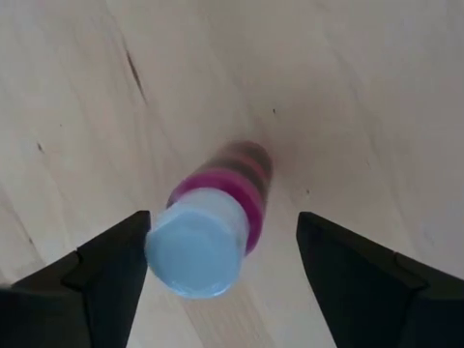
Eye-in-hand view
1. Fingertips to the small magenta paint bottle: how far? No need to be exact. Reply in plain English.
Measured at the fingertips, my distance to the small magenta paint bottle is 3 centimeters.
